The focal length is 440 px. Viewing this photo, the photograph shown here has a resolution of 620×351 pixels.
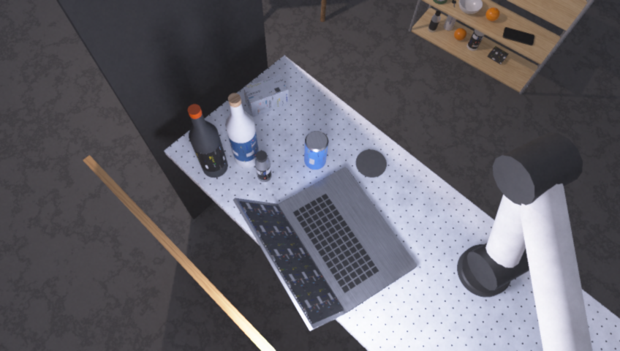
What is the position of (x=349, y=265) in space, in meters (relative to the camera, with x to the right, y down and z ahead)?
(0.107, 0.242, 1.191)

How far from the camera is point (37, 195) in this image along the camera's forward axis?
83.36 inches

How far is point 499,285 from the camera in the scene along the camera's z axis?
1.054 m

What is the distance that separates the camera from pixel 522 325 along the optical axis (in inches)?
45.32

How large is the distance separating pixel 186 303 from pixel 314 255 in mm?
969

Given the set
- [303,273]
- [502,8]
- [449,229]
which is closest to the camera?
[303,273]

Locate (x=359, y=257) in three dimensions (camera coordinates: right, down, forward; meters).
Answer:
(0.133, 0.220, 1.202)

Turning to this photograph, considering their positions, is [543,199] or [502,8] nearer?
[543,199]

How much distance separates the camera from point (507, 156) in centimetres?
82.0

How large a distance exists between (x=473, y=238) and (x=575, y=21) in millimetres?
1324

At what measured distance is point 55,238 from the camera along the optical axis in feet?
6.662

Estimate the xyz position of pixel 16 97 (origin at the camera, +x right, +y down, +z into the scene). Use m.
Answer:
(-1.550, -0.411, 2.348)

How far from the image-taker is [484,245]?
43.19 inches

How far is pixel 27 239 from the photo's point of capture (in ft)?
6.645

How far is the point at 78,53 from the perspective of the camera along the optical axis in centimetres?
248.4

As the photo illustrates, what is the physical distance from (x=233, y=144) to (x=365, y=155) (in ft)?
1.320

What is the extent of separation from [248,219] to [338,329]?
1.045 metres

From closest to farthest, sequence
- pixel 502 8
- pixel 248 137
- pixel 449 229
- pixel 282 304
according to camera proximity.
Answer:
1. pixel 248 137
2. pixel 449 229
3. pixel 282 304
4. pixel 502 8

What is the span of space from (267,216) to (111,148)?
4.669 ft

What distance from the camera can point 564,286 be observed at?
791 mm

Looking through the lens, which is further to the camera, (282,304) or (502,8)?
(502,8)

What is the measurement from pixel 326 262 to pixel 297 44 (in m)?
1.682

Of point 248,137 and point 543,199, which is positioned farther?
point 248,137
